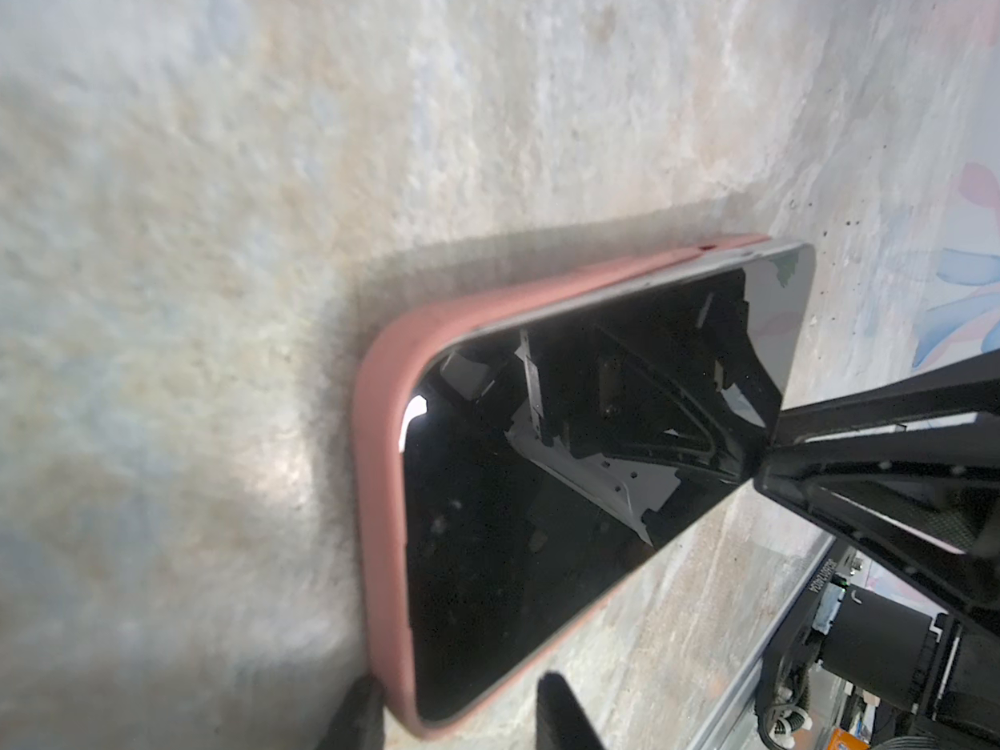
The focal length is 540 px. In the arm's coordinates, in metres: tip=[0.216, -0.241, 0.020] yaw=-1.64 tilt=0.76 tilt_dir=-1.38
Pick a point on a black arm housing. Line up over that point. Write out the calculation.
Black arm housing: at (823, 592)
Going straight down, the gripper lands at: (453, 704)
Offset right in the image: about 0.362 m
Offset up in the image: about -0.158 m (measured in the arm's xy plane; from this camera angle, the point appears above the landing spot)
Image right, in the arm's axes = (cos(yaw), sin(yaw)) = (cos(-1.64), sin(-1.64)) = (-0.069, -0.998)
Image up, in the arm's axes = (-sin(yaw), cos(yaw)) = (0.998, -0.069)
Move = offset right * image right + offset up * image up = 0.362 * (-0.069, -0.998) + (-0.158) * (0.998, -0.069) = (-0.183, -0.350) m
Target = tip + move = (0.216, -0.241) + (-0.183, -0.350) = (0.033, -0.591) m
Length of the move = sqrt((-0.183)^2 + (-0.350)^2) = 0.395 m
Lined up before moving (within 0.02 m)? 0.395 >= 0.02, so no
